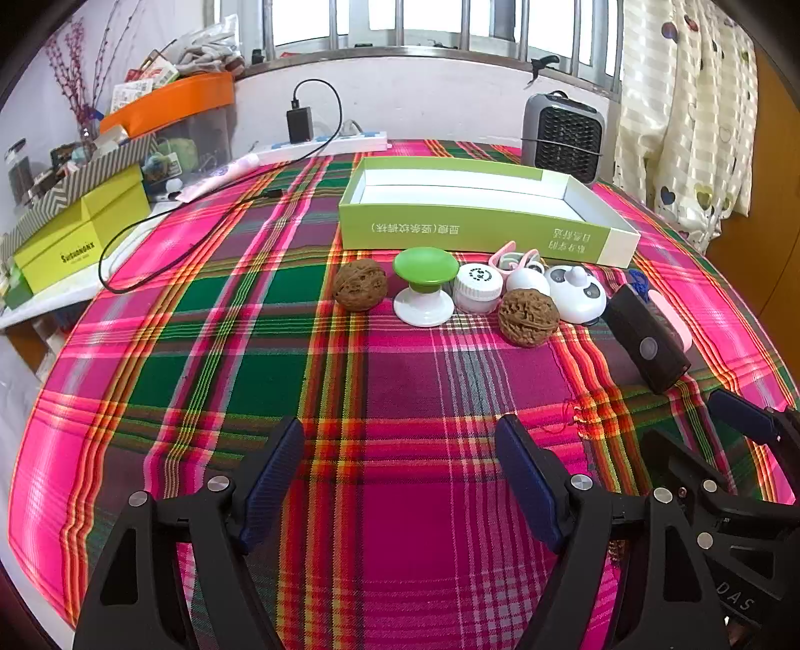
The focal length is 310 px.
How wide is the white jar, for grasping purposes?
About 1.1 inches.
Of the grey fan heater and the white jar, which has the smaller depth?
The white jar.
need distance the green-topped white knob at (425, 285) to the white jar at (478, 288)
About 1.1 inches.
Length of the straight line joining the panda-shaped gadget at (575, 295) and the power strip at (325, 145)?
About 18.2 inches.
